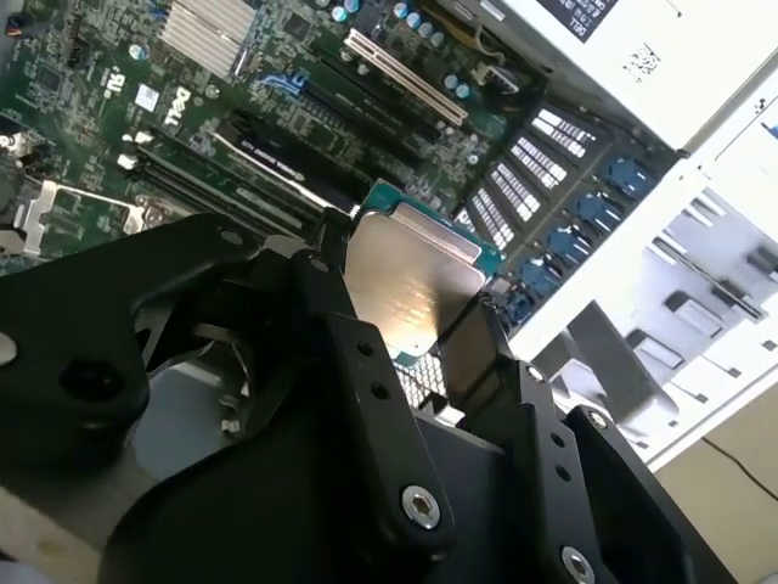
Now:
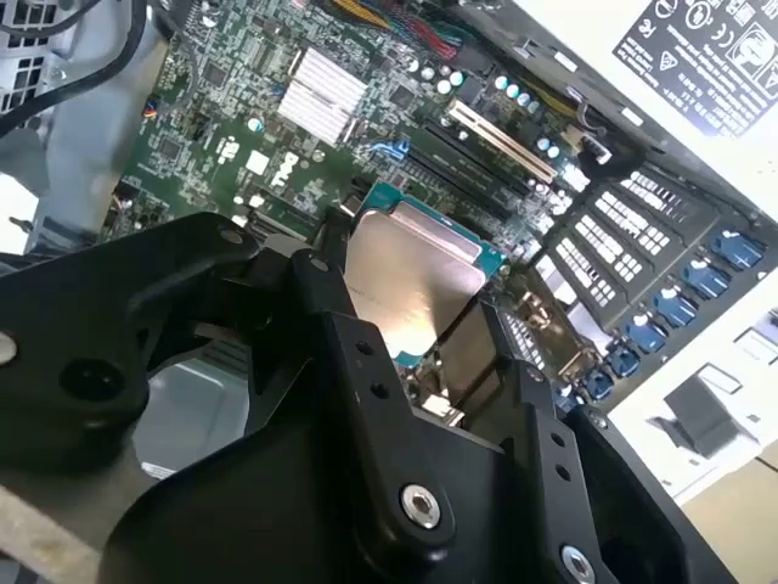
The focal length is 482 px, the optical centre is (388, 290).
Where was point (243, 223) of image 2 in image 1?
[131, 164]
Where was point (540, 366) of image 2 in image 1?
hidden
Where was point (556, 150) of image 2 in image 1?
[465, 89]
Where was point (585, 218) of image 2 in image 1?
[501, 167]
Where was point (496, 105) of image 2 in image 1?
[400, 38]
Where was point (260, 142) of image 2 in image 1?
[148, 75]
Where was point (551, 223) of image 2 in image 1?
[469, 174]
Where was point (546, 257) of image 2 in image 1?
[464, 211]
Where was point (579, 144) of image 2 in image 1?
[484, 78]
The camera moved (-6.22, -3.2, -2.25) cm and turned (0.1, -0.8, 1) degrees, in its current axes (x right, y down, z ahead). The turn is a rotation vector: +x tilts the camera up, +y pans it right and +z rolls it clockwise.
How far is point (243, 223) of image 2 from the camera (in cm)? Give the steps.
In image 1: (131, 164)
Lens distortion: small
Corrected for the turn = (131, 164) rotated by (-0.1, 0.8, -1) degrees = (138, 170)
Disparity in x = 138 - 243 = -105 px
Pixels from centre = 138 - 388 = -250 px
Depth = (focal length * move right - pixels from centre * move ahead) / disparity = (482 * (-6.22) - (-250) * (-2.25)) / (-105) = (-2998.04 - 562.5) / (-105) = -3560.54 / (-105) = 33.9 cm
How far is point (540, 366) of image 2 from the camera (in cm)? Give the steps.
In image 1: hidden, so can't triangulate
Depth ~ 30.7 cm
